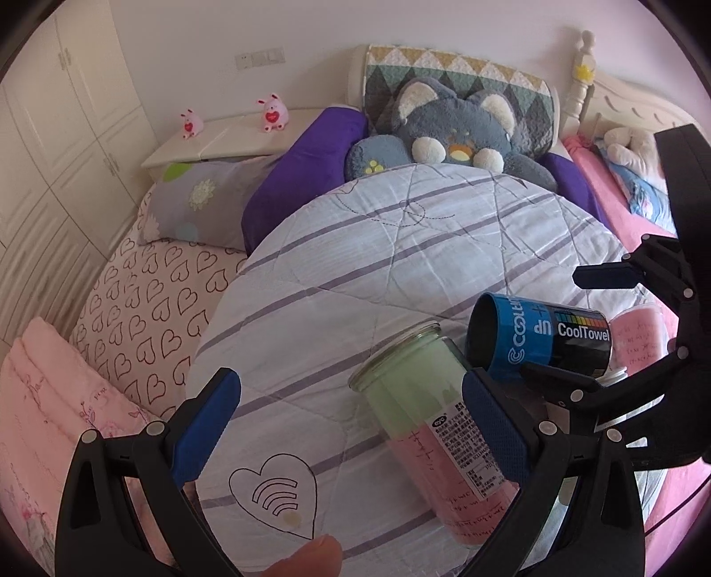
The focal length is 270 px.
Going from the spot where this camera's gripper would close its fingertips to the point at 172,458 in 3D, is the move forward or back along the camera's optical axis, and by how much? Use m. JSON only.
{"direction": "back", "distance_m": 0.076}

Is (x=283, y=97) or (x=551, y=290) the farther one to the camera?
(x=283, y=97)

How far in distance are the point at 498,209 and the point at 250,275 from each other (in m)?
0.283

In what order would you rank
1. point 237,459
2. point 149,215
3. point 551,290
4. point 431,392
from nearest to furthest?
1. point 431,392
2. point 237,459
3. point 551,290
4. point 149,215

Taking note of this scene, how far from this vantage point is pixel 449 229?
263 mm

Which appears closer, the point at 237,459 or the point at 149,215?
the point at 237,459

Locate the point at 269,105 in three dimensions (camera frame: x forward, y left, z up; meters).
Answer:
(0.863, 0.316, 0.734)

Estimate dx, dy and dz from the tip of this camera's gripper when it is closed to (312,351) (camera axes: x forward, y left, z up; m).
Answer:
(0.072, 0.028, -0.010)

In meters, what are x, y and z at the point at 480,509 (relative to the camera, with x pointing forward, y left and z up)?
(0.090, -0.064, -0.106)

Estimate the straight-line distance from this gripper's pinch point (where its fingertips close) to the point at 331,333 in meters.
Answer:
0.080

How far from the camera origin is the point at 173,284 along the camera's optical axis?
790mm

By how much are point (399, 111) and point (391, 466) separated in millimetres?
855

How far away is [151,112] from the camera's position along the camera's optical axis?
1087 millimetres

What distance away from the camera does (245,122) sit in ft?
3.394

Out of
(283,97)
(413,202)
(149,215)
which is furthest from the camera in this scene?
(283,97)

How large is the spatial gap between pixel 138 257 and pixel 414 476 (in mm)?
1211

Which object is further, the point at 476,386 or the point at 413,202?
the point at 413,202

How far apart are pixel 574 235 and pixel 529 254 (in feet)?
0.329

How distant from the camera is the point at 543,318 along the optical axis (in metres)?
0.142

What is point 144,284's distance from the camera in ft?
2.645

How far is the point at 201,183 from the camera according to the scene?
826 millimetres

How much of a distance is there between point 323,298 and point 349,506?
0.164 meters

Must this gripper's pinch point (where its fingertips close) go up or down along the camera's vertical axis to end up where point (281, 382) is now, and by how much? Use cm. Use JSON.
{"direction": "down", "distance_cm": 3.2}

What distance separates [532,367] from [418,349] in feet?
0.224

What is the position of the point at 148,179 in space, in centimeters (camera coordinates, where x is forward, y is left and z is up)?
(132.9, 132.1, 73.8)

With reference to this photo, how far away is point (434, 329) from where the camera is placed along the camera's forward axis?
0.480 feet

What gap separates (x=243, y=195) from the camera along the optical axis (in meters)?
0.777
